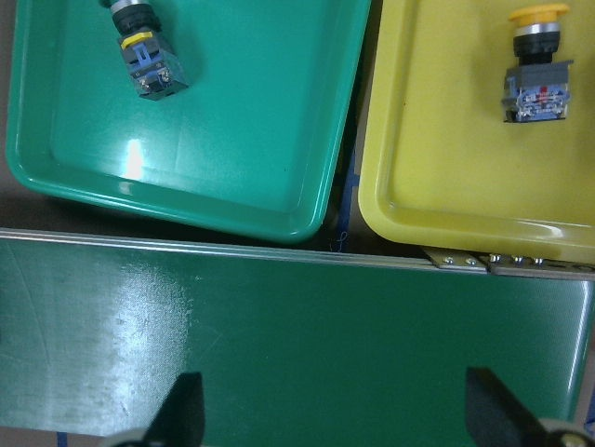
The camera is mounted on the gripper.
1. depth check: the spot at pixel (572, 431) vs the teal tray seen at (279, 200), which is farther
teal tray seen at (279, 200)
2. What is the distance between the camera and the yellow tray seen at (418, 204) (cm)? Number only.
34.6
3. Give me the range from the camera to the yellow button seen at (537, 80). Measure in cm. Number only.
30.1
4. Estimate depth: the spot at pixel (98, 307). Measure in cm. Number only.
30.4
5. what depth is the spot at pixel (454, 283) at
Measure in cm. Number only.
28.8
6. What distance separates the spot at pixel (536, 110) from the camera (cm)? Number only.
30.4
7. What's the camera depth reading for the spot at pixel (191, 209) (cm)? Number only.
33.8
